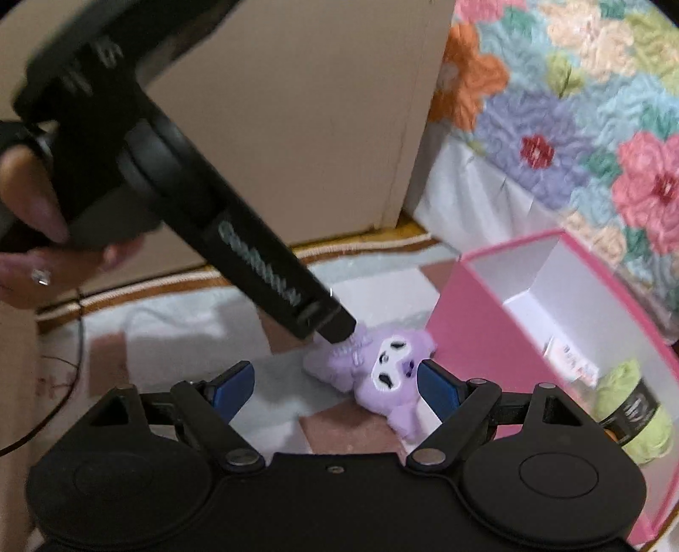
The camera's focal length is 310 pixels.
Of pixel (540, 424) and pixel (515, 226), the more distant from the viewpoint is pixel (515, 226).
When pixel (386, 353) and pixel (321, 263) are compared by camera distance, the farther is pixel (321, 263).
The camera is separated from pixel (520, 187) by 34 cm.
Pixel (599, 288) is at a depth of 27 cm.
